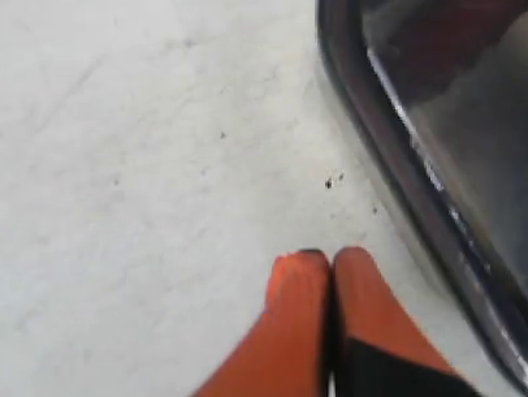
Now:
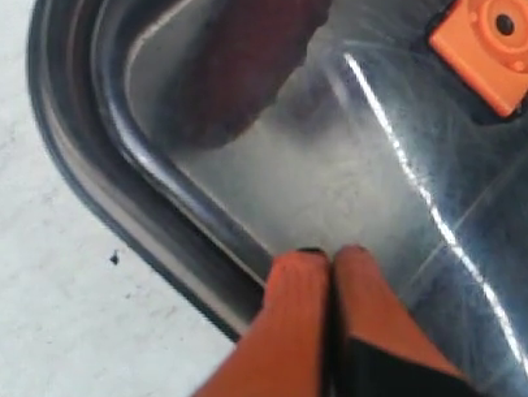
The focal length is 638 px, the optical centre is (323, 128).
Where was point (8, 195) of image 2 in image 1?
[264, 117]
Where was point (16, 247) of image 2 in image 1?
[262, 157]
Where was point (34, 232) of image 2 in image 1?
[277, 149]
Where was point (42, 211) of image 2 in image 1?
[285, 134]
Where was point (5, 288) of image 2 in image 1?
[250, 186]
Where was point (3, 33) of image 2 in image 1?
out of view
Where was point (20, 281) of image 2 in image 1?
[260, 183]
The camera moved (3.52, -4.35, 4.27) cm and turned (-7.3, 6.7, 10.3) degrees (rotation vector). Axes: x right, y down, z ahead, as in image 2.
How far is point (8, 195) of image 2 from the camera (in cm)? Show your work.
In image 1: (264, 117)
Lens distortion: small
Without the rotation = (264, 117) rotated by (7.3, -6.7, -10.3) degrees = (178, 52)
Parallax in x = 178 - 8 = 170 px
Pixels from centre = 178 - 323 = -145 px
Depth = (focal length * move right - pixels from centre * move ahead) / parallax = (638 * 3.52 - (-145) * 4.27) / 170 = (2245.76 - (-619.15)) / 170 = 2864.91 / 170 = 16.9 cm
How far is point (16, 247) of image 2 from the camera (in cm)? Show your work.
In image 1: (262, 157)
Lens distortion: small
Without the rotation = (262, 157) rotated by (7.3, -6.7, -10.3) degrees = (185, 93)
Parallax in x = 185 - 16 = 169 px
Pixels from centre = 185 - 323 = -138 px
Depth = (focal length * move right - pixels from centre * move ahead) / parallax = (638 * 3.52 - (-138) * 4.27) / 169 = (2245.76 - (-589.26)) / 169 = 2835.02 / 169 = 16.8 cm
